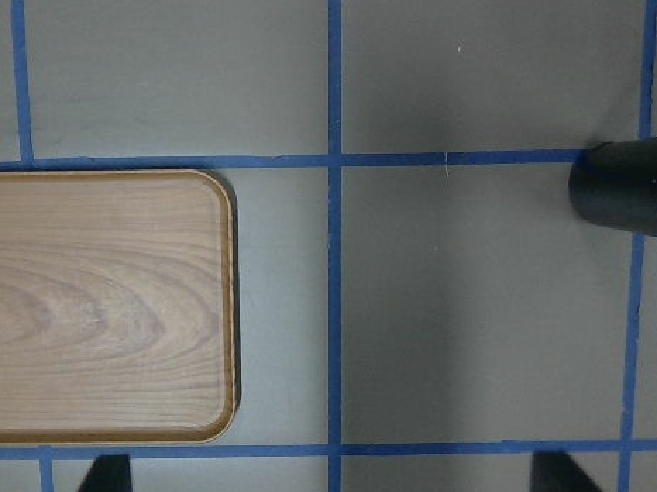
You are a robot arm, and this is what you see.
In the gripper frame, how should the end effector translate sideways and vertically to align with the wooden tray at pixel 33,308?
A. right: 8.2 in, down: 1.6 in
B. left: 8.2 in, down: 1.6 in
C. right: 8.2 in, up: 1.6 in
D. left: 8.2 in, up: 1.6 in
B. left: 8.2 in, down: 1.6 in
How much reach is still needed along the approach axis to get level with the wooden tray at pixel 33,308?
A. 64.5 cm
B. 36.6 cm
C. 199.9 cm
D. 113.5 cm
B. 36.6 cm
